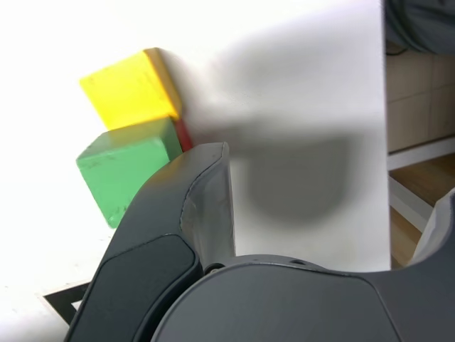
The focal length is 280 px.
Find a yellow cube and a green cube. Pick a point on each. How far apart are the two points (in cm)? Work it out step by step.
Yellow cube: at (131, 92), depth ≈ 14.7 cm
Green cube: at (126, 154), depth ≈ 13.3 cm
Offset in the image plane ≈ 3.4 cm
Depth offset = 14.7 − 13.3 = 1.4 cm
Distance = √(offset in the image plane² + depth offset²) = √(3.4² + 1.4²) = 3.7 cm
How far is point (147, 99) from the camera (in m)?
0.150
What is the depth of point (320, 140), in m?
0.213
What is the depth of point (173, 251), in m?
0.070
